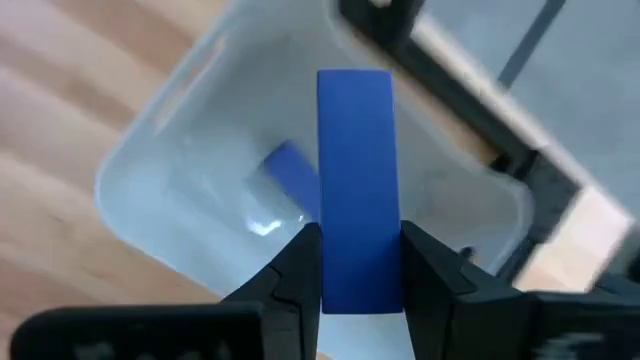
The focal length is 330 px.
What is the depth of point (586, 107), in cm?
97.5
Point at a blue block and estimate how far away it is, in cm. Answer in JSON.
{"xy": [356, 128], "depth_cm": 9.7}
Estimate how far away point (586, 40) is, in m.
0.937
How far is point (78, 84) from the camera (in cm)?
19.2
